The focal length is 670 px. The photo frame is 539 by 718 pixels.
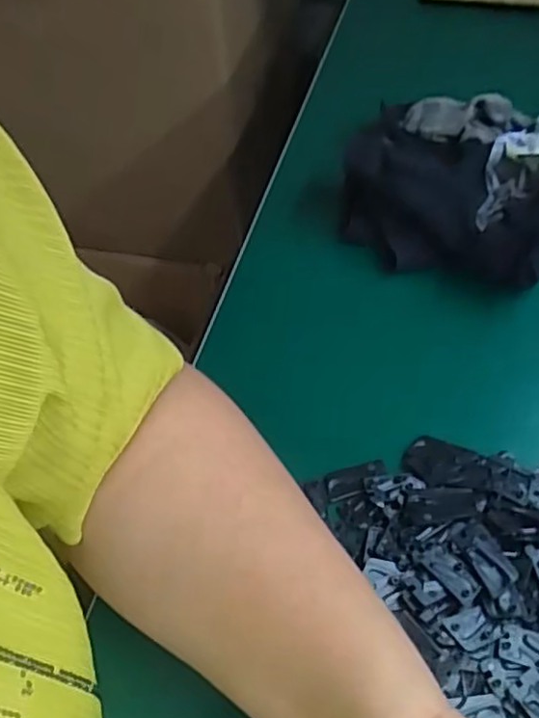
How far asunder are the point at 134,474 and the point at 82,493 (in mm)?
22

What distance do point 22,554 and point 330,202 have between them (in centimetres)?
35.6

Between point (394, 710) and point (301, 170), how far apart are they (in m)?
0.398

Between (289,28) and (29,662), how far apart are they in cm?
101.7

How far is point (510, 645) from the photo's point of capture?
27.0 cm

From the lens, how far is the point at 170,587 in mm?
245

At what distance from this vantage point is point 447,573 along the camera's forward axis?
0.949 feet

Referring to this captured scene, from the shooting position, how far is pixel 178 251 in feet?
3.265

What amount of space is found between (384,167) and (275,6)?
654 millimetres

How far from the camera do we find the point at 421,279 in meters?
0.441

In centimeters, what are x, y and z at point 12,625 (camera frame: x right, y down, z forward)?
(-7.6, 7.9, 18.8)

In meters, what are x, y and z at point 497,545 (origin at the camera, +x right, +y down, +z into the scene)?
(0.106, 0.088, 0.298)

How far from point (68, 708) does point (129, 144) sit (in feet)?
2.587

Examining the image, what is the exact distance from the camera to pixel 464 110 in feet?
1.641

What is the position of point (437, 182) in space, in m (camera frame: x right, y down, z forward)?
(0.101, -0.097, 0.433)

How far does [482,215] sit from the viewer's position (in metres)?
0.429

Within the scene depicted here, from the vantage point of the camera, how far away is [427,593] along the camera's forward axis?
0.927ft

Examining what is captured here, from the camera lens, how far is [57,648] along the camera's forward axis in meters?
0.201
